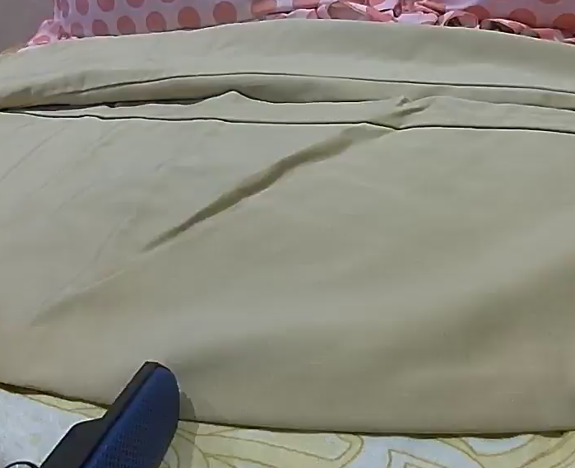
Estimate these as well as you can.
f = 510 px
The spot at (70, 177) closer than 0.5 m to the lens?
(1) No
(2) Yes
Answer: 2
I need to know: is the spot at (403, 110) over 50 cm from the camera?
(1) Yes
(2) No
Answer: 2
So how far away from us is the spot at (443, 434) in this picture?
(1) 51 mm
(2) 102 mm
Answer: 2
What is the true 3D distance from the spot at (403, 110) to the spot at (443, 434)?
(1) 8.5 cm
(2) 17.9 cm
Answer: 2
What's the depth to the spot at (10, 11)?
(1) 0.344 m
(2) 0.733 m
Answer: 2
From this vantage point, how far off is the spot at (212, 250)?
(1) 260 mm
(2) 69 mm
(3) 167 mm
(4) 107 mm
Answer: 3
